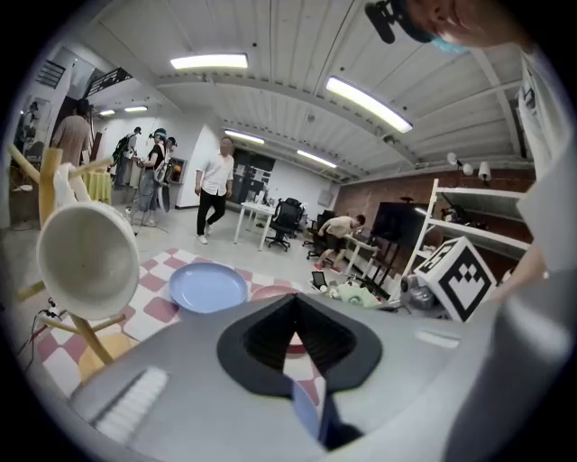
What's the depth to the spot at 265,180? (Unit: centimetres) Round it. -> Approx. 519 centimetres.
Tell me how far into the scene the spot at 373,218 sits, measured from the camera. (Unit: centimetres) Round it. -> Approx. 326 centimetres.
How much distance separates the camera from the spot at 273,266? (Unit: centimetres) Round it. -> Approx. 214 centimetres.
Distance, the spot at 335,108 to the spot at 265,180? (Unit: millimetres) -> Approx. 3846 millimetres.
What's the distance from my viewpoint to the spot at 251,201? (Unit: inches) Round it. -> Approx. 128 inches.
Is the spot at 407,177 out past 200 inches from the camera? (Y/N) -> N.
